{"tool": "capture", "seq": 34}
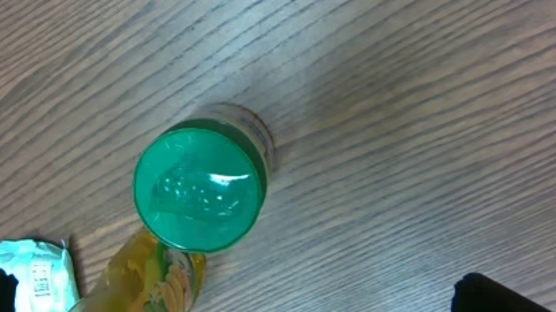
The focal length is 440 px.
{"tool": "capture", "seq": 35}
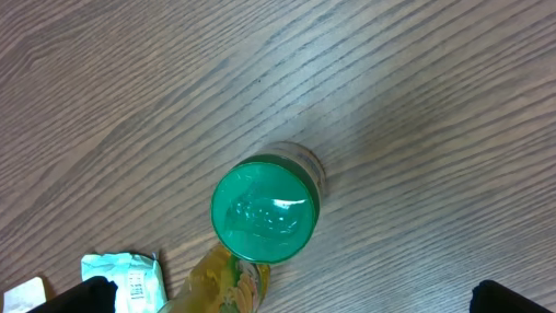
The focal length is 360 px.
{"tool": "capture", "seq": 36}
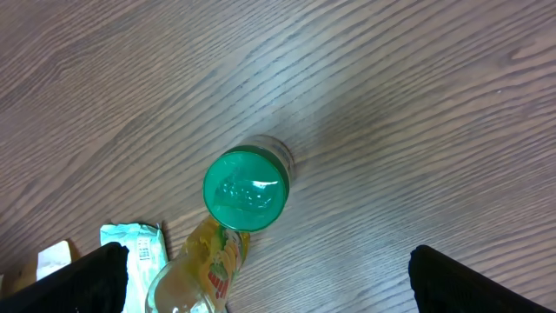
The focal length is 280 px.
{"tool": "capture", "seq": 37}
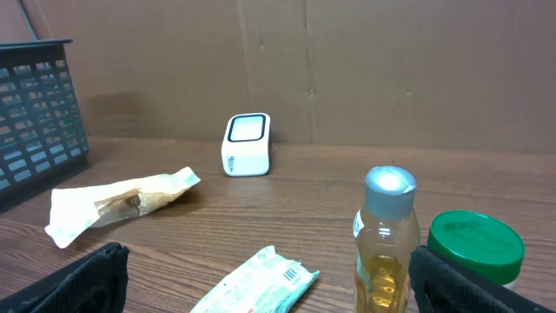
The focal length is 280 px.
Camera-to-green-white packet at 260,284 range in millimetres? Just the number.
283
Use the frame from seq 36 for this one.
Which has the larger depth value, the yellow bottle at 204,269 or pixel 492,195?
pixel 492,195
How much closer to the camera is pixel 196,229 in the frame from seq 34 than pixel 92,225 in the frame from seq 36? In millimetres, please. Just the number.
119
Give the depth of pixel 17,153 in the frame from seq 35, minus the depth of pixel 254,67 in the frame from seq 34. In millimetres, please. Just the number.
61
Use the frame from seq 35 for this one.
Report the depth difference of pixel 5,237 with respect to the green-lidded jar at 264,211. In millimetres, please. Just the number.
146
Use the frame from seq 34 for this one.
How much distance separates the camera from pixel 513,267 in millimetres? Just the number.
303
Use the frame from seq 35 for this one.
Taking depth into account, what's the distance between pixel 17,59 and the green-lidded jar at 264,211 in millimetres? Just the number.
267
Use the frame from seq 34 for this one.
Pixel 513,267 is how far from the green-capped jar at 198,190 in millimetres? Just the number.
222
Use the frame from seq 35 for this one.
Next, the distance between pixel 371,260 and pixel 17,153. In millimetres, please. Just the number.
332
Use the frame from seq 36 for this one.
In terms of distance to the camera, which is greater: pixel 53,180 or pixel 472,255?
pixel 53,180
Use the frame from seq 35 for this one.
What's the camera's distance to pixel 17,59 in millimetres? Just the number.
321
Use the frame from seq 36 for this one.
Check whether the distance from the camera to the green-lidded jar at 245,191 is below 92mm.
No
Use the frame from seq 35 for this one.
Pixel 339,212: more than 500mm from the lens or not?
No
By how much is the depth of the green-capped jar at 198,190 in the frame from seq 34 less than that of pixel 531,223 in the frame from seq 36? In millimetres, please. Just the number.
62
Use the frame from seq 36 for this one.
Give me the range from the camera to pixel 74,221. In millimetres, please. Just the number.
338
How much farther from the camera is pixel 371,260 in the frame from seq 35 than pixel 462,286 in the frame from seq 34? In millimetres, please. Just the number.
194
